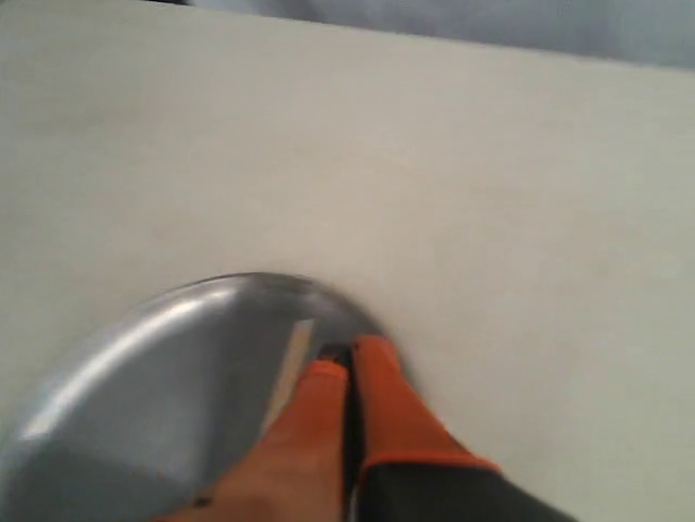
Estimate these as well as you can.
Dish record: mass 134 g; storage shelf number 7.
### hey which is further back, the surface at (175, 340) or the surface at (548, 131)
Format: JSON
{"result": "surface at (548, 131)"}

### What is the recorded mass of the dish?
The recorded mass of the dish is 134 g.

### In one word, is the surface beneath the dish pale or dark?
Pale

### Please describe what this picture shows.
The picture is a blurred view of a round, grey metallic dish on a pale surface, with a light-coloured stick in it and orange and black gripper fingers reaching over it.

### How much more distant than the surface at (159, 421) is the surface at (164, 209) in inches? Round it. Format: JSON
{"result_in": 6}

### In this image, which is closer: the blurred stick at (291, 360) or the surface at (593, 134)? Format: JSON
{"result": "blurred stick at (291, 360)"}

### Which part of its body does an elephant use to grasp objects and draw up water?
Its trunk

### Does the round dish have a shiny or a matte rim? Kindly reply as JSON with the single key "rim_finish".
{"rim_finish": "shiny"}

